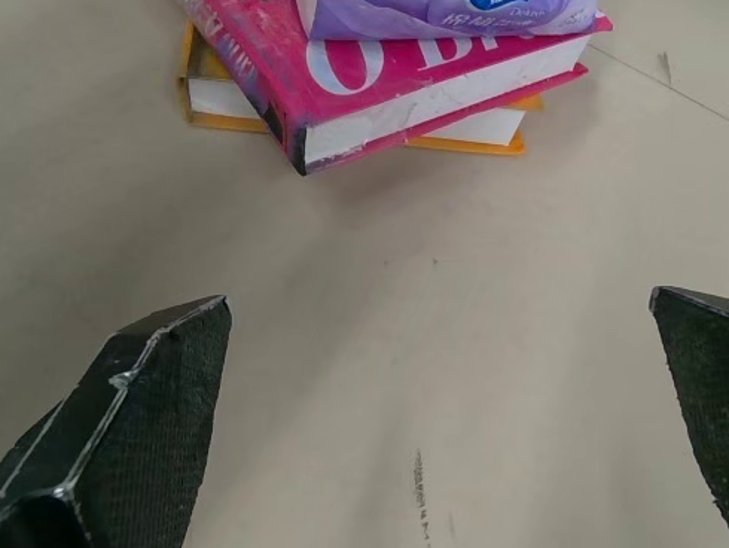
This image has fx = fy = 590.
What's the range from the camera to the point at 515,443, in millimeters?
206 mm
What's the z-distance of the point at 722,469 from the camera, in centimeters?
7.9 cm
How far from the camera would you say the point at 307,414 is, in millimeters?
199 mm
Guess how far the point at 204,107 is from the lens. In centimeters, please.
24.5 cm
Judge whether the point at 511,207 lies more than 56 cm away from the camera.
No
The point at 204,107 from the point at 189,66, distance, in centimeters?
1.8 cm
